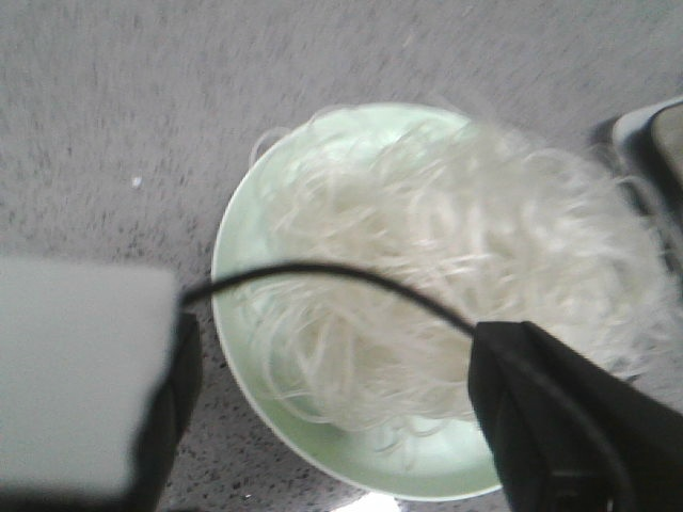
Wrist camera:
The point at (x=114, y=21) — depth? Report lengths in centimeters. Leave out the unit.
29.6
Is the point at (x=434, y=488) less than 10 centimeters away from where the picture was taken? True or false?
False
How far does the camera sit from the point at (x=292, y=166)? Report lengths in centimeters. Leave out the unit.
27.0
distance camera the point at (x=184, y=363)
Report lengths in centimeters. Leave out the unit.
9.8
